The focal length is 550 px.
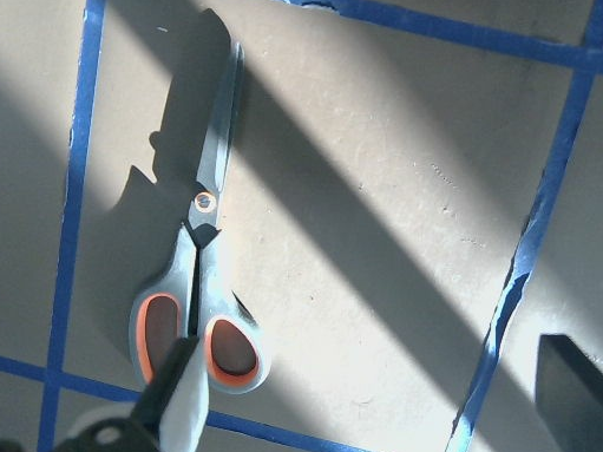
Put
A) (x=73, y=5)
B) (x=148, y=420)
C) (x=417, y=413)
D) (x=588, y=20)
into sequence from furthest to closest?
(x=417, y=413) > (x=73, y=5) > (x=588, y=20) > (x=148, y=420)

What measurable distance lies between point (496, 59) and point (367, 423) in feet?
0.673

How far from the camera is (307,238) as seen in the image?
0.949ft

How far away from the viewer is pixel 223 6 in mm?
265

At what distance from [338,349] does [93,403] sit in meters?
0.150

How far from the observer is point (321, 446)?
319 mm

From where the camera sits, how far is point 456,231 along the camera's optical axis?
27.7cm

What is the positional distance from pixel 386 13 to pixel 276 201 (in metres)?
0.106

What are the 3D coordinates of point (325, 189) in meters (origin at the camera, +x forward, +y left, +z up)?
(0.281, -0.012, 0.019)

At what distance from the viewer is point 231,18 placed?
266 millimetres

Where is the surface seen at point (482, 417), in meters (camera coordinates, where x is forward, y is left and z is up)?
(0.302, -0.100, -0.105)

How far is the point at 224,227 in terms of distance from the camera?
0.963 ft

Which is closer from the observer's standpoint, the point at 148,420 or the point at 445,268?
the point at 148,420

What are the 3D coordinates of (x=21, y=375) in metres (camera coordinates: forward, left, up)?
(0.334, 0.164, -0.088)

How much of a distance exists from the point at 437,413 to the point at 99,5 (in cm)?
27.6

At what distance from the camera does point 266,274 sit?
29.7cm

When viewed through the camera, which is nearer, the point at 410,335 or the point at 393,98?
the point at 393,98

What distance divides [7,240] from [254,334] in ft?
0.480

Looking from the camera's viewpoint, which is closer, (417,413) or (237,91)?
(237,91)

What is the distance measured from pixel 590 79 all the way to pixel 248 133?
167 millimetres

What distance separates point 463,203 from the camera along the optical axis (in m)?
0.273

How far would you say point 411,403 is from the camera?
0.999ft

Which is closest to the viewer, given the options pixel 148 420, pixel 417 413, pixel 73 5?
pixel 148 420
